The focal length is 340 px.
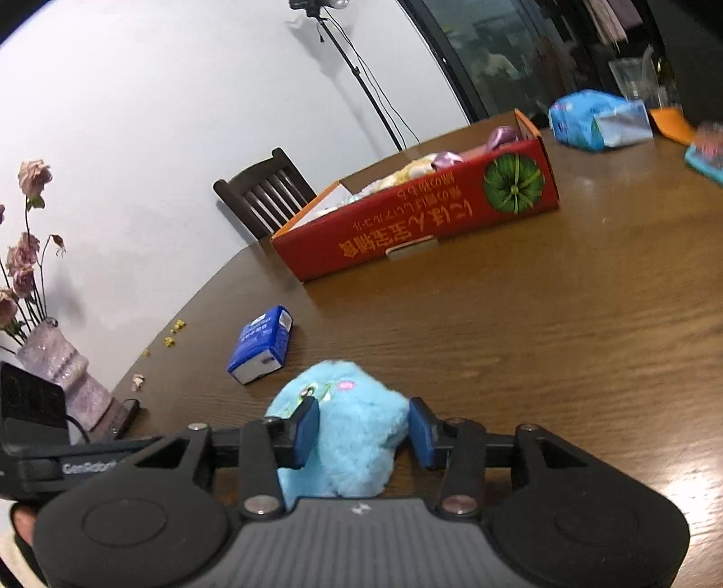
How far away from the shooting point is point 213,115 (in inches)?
37.00

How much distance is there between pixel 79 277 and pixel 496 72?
205.1 cm

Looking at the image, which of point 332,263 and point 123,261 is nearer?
point 332,263

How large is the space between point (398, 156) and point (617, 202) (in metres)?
0.35

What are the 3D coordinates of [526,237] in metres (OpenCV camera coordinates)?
(0.134, -0.073, 0.244)

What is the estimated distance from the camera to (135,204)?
719 millimetres

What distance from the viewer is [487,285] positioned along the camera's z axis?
8.84 inches

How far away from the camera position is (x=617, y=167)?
24.9cm

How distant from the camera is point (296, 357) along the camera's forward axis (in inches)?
11.26

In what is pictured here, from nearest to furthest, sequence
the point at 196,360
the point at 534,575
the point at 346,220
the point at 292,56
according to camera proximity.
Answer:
1. the point at 534,575
2. the point at 346,220
3. the point at 196,360
4. the point at 292,56

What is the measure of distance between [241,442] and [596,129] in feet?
1.52

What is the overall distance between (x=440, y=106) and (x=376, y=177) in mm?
1429

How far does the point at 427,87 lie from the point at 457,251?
169.5 cm

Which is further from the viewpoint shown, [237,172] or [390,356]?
[237,172]

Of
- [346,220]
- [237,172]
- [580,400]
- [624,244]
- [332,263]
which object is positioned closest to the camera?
[580,400]

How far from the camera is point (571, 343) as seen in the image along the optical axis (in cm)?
15.1

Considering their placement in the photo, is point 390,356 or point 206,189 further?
point 206,189

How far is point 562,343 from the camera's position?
0.15 metres

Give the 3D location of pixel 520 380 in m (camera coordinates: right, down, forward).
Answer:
(0.079, 0.026, 0.153)

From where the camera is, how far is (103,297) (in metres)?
0.64

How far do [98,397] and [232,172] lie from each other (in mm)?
833

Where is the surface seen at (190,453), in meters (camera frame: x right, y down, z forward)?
(-0.043, 0.032, 0.072)

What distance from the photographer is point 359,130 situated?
1.71 metres
